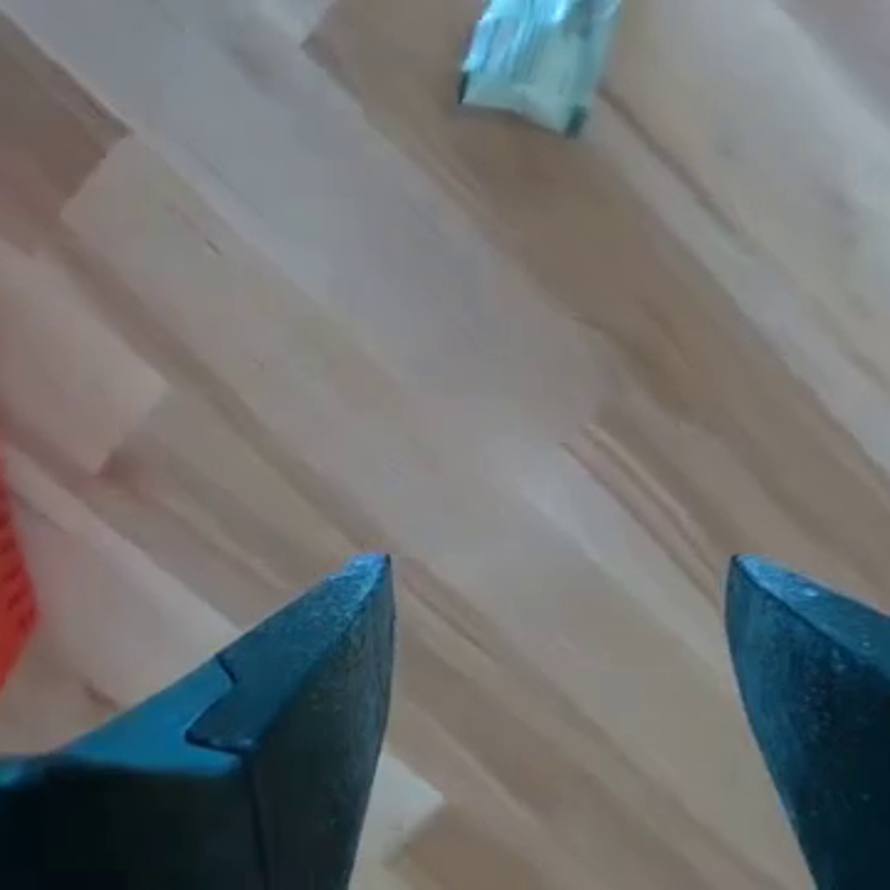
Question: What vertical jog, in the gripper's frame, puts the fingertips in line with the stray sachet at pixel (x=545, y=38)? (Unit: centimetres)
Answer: 8 cm up

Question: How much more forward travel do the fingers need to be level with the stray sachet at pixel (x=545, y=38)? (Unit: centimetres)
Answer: 12 cm

